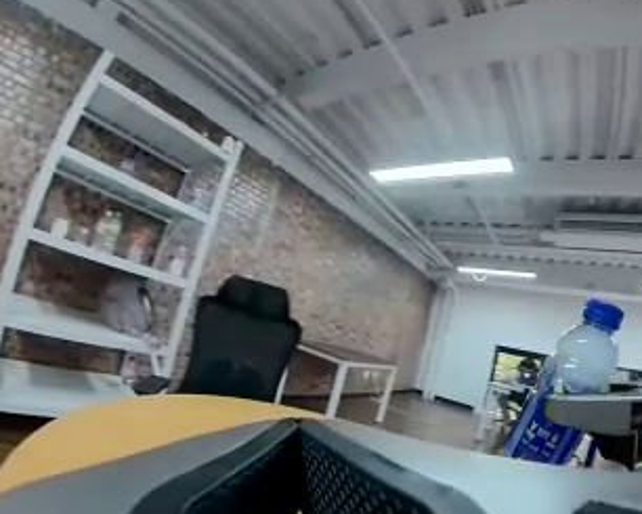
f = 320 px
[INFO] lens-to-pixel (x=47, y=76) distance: 4 ft
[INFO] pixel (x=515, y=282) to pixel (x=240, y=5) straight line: 16 ft
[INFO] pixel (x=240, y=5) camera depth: 5 ft
